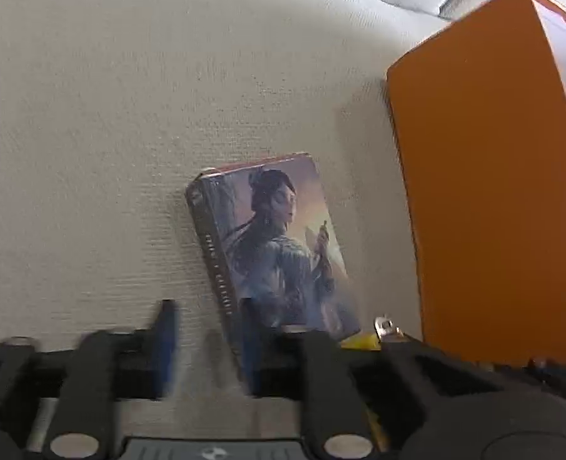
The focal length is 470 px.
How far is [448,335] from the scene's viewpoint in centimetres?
23.3

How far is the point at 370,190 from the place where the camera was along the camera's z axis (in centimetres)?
25.0

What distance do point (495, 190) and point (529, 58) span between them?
6.4 cm

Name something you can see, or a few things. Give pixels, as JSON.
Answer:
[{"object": "small card box", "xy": [274, 245]}]

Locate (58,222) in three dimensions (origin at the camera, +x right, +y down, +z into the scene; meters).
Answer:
(-0.086, -0.002, 0.167)

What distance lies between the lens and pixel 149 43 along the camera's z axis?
0.21m

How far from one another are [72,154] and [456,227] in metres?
0.19

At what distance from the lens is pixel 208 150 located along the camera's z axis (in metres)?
0.21

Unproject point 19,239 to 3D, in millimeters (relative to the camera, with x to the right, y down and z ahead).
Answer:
(-99, 5, 157)

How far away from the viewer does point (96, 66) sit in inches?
7.55

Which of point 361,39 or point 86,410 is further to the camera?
point 361,39

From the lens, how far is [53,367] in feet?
0.27

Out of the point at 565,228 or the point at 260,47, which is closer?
the point at 565,228

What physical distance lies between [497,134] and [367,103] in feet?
0.29

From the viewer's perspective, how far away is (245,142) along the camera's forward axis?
21.9cm

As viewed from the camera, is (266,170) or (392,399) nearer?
(392,399)

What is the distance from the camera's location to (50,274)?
161 mm

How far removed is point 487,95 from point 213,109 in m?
0.14
